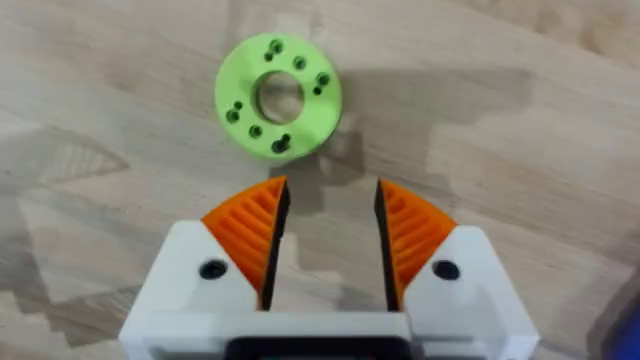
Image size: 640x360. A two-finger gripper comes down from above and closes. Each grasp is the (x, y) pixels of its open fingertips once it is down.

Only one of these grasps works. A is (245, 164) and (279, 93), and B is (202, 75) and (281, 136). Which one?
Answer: A

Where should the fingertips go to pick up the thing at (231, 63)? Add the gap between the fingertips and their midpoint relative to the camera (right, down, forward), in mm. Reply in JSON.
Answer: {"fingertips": [[307, 32], [318, 157]], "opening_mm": 90, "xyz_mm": [-8, -57, 267]}

